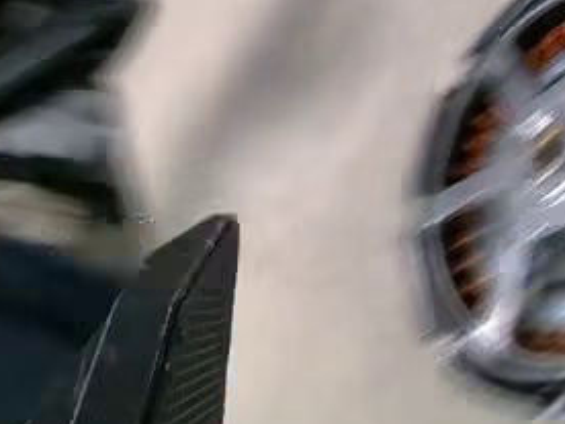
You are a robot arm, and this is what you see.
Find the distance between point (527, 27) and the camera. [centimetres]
15.4 cm.
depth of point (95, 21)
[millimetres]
248 mm.
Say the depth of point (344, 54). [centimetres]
28.5 cm.
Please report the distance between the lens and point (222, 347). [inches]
3.7 in.
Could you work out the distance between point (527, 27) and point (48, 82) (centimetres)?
16.2 cm.
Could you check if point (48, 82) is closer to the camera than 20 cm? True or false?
False.
